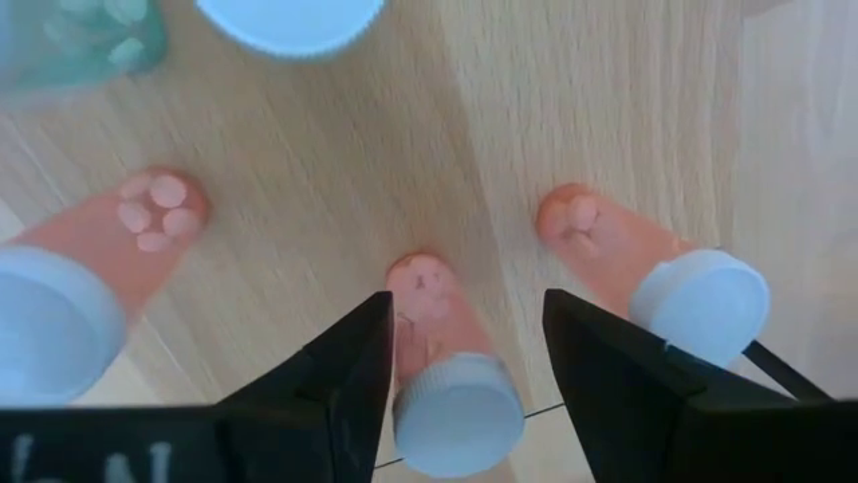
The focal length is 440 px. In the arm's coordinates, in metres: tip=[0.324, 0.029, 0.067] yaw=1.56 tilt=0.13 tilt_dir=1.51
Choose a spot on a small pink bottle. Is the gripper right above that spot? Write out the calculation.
Small pink bottle: pixel (457, 404)
Going straight down, the gripper lands at: (468, 314)
Gap right in the image ≈ -0.008 m
Gap up in the image ≈ -0.001 m
Image right, in the arm's axes = (cos(yaw), sin(yaw)) = (cos(1.56), sin(1.56)) = (0.011, 1.000)
Image up, in the arm's axes = (-sin(yaw), cos(yaw)) = (-1.000, 0.011)
Move = gap right × image right + gap up × image up = -0.008 × (0.011, 1.000) + (-0.001) × (-1.000, 0.011) = (0.001, -0.008) m
New position = tip + move = (0.324, 0.029) + (0.001, -0.008) = (0.325, 0.021) m
Distance to move = √(0.001² + (-0.008)²) = 0.008 m
Lined up (within 0.02 m)? 0.008 < 0.02, so yes
